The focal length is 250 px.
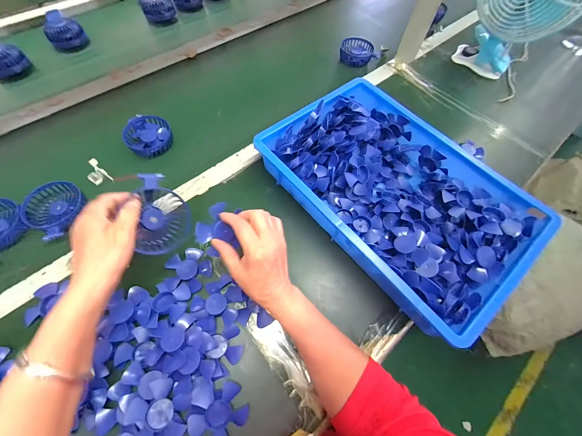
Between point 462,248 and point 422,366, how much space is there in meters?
0.876

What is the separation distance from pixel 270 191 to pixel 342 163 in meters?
0.144

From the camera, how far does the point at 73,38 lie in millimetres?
649

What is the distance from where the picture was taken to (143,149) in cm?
50.4

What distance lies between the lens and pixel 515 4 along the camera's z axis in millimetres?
500

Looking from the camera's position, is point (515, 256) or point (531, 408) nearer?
point (515, 256)

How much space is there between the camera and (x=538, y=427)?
0.825m

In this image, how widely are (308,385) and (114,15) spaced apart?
1.037 m

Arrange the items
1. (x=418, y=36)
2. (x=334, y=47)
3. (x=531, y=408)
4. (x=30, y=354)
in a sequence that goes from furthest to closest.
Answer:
1. (x=531, y=408)
2. (x=334, y=47)
3. (x=418, y=36)
4. (x=30, y=354)

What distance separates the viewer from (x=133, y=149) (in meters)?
0.504

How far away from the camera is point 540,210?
38.8cm

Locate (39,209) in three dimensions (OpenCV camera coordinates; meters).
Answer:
(-0.436, -0.016, 0.440)

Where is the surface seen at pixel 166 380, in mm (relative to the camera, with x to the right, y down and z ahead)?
(-162, 212, 332)

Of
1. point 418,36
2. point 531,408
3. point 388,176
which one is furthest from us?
point 531,408

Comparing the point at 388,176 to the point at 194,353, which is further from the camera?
the point at 388,176

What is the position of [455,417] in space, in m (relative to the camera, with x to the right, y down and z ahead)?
(0.584, 0.709, 0.903)

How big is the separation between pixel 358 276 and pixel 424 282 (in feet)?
0.325

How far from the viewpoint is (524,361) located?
87.4 centimetres

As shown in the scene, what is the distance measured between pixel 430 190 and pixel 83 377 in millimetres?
567

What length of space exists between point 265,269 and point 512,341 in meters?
0.758

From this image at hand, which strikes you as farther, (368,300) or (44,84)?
(44,84)

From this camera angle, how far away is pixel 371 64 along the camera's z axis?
0.666m

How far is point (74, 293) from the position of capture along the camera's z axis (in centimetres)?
25.6
